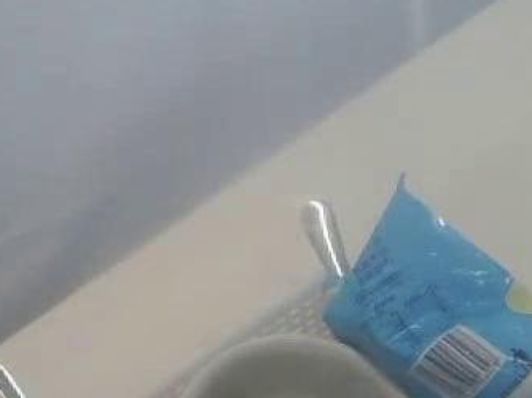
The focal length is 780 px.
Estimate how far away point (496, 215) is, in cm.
57.6
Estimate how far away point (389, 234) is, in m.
0.337
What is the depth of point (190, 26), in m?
0.762
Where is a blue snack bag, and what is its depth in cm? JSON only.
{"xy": [440, 316], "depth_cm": 33.2}
